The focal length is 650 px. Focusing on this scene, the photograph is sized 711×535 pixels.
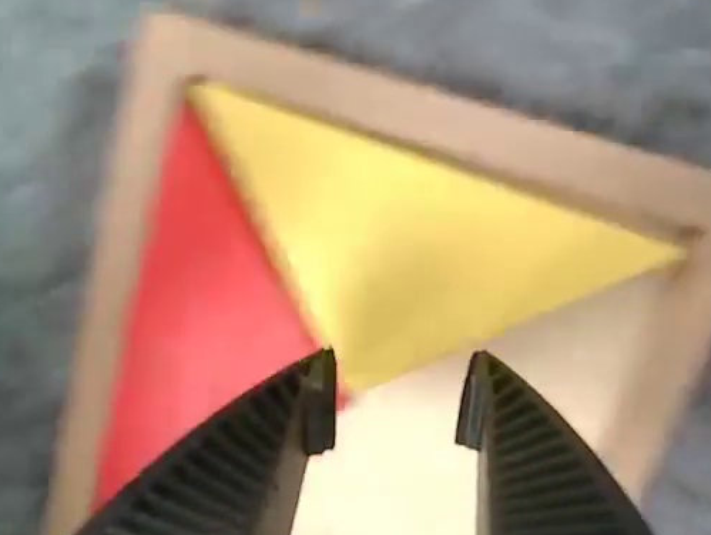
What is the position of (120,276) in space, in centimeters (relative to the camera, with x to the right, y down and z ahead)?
(-5.1, 0.2, 14.1)

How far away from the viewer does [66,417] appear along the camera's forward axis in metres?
0.16

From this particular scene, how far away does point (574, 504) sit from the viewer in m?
0.09

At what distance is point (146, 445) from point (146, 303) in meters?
0.04

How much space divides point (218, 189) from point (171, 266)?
0.80 inches

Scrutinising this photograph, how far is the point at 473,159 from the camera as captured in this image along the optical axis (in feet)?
0.41

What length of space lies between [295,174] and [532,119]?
0.153 feet

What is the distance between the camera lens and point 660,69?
125mm

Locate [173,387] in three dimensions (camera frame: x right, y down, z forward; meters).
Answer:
(-0.042, 0.027, 0.148)

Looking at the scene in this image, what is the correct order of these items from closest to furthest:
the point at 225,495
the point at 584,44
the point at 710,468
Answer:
1. the point at 225,495
2. the point at 584,44
3. the point at 710,468

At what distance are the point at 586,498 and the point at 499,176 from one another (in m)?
0.06

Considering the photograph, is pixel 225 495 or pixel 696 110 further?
pixel 696 110

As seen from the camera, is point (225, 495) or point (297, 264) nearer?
point (225, 495)

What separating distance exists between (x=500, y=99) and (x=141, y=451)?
0.372 ft

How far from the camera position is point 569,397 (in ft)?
0.47

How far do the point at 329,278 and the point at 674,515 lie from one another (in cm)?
10.0

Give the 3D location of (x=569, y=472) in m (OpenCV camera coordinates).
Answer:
(0.031, 0.029, 0.093)

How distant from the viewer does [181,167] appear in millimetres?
133

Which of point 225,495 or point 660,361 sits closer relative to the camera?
point 225,495

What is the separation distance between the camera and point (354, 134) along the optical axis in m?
0.12

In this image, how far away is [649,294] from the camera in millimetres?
134

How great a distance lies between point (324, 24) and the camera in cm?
12.8

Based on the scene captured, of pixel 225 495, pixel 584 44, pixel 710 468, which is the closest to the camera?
pixel 225 495
